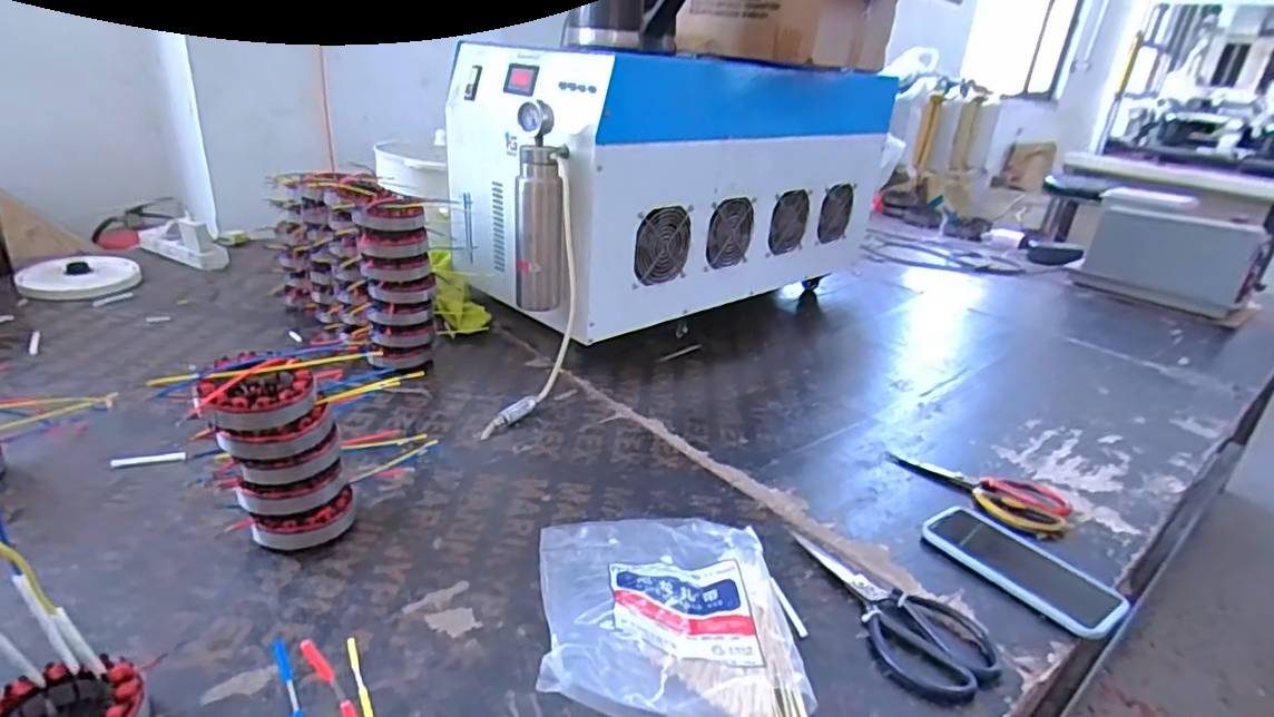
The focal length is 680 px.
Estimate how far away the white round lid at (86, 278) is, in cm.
110.8
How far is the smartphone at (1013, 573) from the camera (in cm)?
65.1
